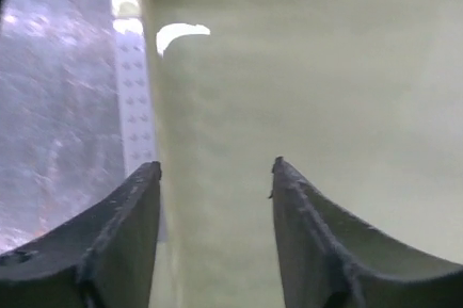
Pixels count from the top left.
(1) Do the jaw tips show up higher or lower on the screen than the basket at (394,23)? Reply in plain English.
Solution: In the picture, the jaw tips appear lower than the basket at (394,23).
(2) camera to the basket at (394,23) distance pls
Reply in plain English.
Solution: It's 273 millimeters away.
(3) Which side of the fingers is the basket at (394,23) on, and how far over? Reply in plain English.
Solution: Something like 104 millimeters right.
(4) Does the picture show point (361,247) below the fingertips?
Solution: Yes.
